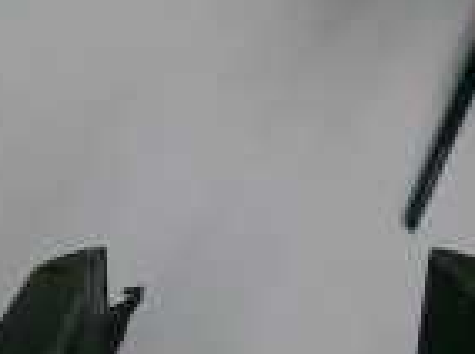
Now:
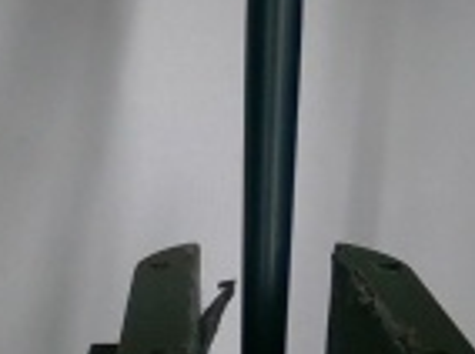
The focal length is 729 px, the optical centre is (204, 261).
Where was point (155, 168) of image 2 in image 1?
hidden
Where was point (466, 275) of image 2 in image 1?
out of view
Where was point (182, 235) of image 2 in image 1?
out of view
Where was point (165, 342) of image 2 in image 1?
on the gripper
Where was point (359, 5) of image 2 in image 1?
out of view
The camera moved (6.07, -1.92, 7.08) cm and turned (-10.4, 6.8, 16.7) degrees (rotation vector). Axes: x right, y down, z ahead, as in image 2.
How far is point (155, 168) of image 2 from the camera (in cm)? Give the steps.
In image 1: hidden, so can't triangulate
Depth by eye ≈ 18.9 cm
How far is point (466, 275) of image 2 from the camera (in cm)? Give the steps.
In image 1: out of view, so can't triangulate
Depth by eye ≈ 18.7 cm
